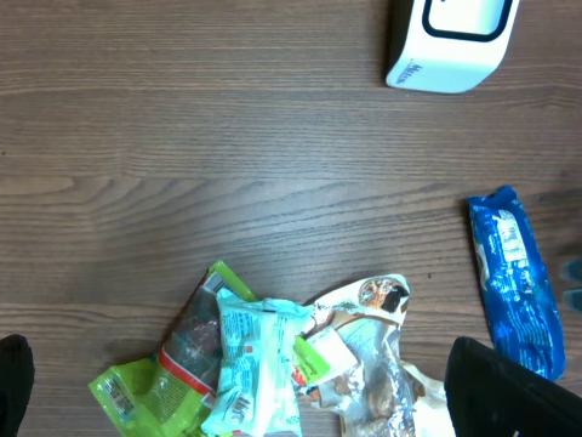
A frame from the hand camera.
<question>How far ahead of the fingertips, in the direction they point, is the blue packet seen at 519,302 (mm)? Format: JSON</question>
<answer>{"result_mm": 220}</answer>
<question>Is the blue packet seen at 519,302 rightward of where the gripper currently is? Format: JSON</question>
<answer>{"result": true}</answer>
